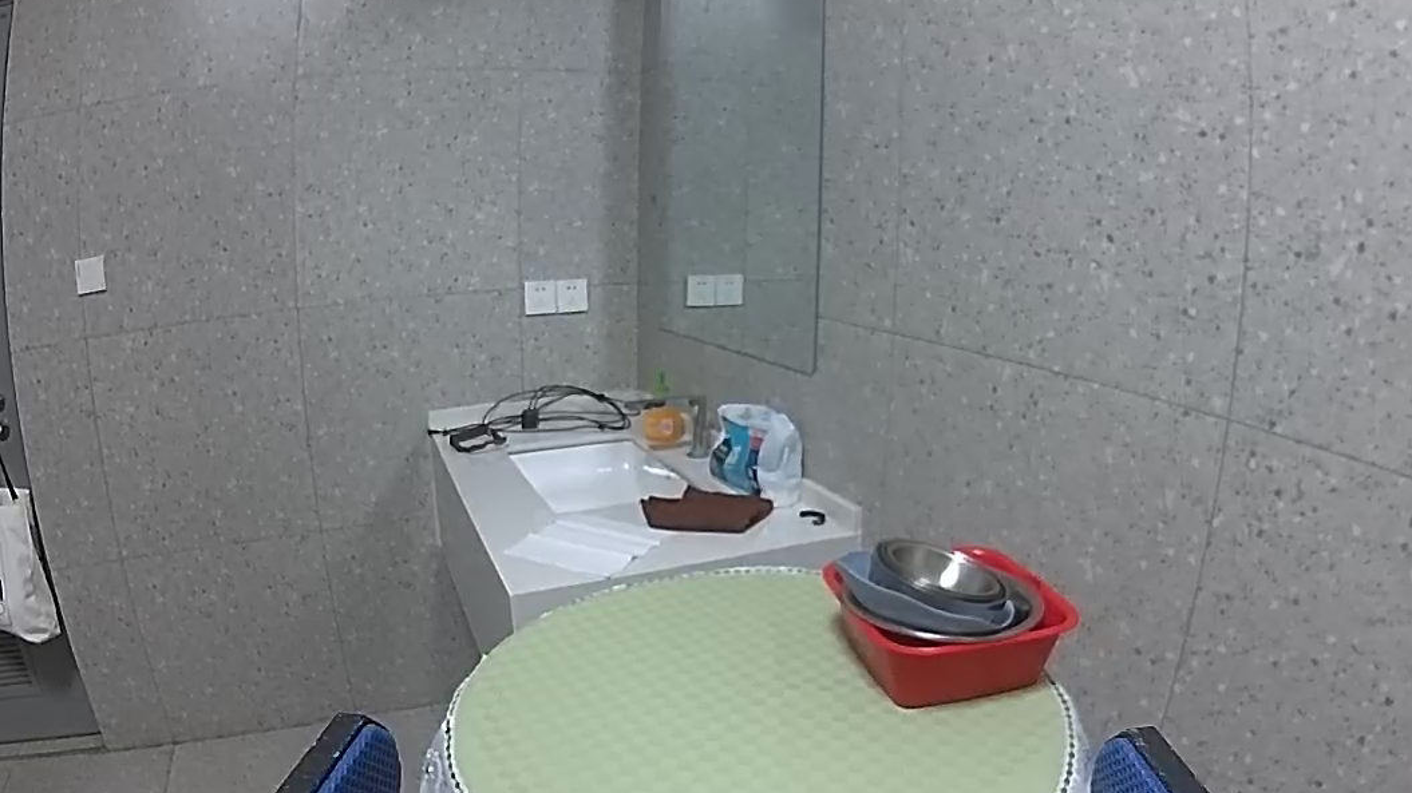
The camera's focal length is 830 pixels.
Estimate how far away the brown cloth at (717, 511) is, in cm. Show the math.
Physical size ≈ 20.6 cm
Opposite edges: (641, 507), (768, 514)
Apparent size = √((768 − 641)² + (514 − 507)²) = 127 px
Distance from the camera = focal length × physical size / apparent size = 830 × 20.6 / 127 = 134.6 cm
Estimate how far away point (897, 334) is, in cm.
119.6
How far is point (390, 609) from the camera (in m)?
1.86
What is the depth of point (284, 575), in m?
1.71
